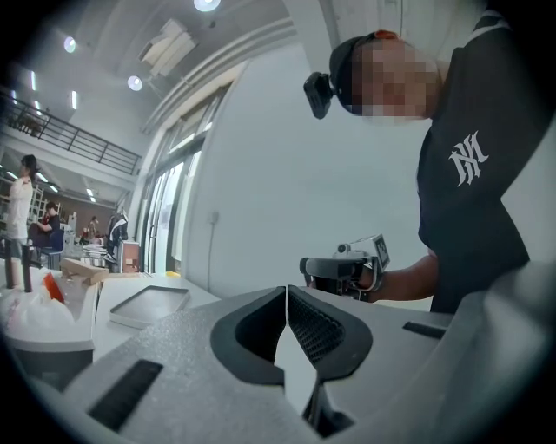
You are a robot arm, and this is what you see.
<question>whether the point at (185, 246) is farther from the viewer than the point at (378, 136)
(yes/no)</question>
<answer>yes</answer>
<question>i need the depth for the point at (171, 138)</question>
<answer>It's 252.5 cm away.</answer>
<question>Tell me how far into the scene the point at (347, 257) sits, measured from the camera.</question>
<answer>About 24.4 cm from the camera.</answer>
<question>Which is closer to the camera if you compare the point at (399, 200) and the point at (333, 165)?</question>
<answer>Going with the point at (399, 200).</answer>
